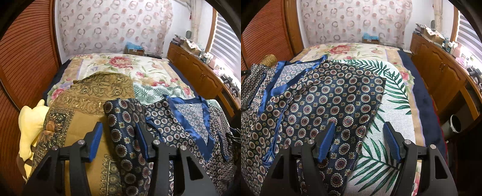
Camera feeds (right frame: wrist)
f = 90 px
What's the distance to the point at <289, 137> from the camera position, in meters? 0.103 m
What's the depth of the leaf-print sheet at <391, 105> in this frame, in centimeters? 14.5 cm
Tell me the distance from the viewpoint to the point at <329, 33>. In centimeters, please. 150.9 cm
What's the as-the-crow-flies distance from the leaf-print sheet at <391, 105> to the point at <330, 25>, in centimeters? 204.7 cm
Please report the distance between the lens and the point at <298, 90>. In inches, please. 6.2 in
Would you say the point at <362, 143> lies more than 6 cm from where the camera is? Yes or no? yes
